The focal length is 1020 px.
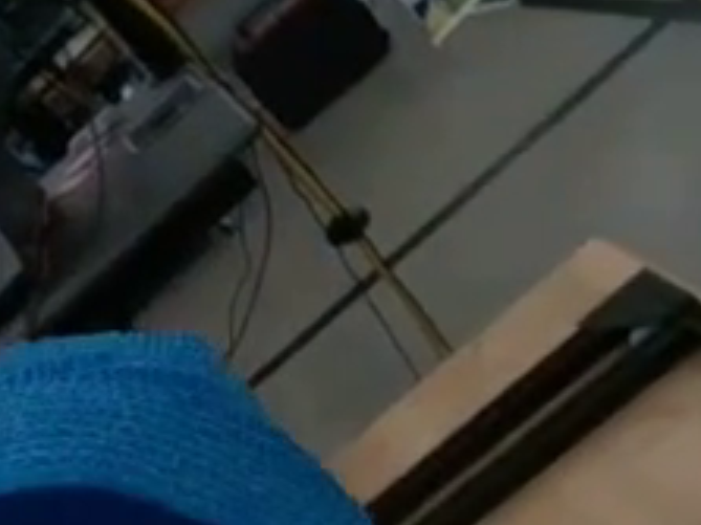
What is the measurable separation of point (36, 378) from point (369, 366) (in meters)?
2.421

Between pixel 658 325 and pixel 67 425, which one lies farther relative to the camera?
pixel 658 325

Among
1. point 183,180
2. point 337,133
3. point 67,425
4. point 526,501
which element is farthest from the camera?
point 337,133

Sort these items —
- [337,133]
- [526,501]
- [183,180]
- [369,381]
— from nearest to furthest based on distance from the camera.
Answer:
1. [526,501]
2. [183,180]
3. [369,381]
4. [337,133]

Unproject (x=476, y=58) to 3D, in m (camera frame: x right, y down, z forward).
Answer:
(0.373, -0.638, 3.488)

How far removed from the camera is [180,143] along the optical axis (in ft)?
3.779

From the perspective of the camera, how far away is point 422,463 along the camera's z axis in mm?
800

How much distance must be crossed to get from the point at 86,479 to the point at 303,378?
2.597 meters

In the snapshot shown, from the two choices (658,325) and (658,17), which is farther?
(658,17)

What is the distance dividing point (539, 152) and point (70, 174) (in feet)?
5.473

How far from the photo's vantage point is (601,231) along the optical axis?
236.6 cm

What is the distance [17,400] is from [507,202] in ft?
8.661

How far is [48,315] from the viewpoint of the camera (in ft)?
3.275

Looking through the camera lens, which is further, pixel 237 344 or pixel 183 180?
pixel 237 344

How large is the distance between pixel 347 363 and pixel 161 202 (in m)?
1.593

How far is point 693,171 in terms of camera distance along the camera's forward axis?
7.631 ft

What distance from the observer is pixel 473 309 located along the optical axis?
2.437 meters

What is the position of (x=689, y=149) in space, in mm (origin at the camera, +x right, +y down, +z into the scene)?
(695, -228, 2394)

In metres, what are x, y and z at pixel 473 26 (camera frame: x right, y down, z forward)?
(0.384, -0.784, 3.712)

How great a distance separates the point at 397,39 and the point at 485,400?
3.366 metres

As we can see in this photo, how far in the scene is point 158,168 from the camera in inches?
44.62

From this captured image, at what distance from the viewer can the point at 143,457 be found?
9.0 centimetres

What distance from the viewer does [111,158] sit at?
50.53 inches
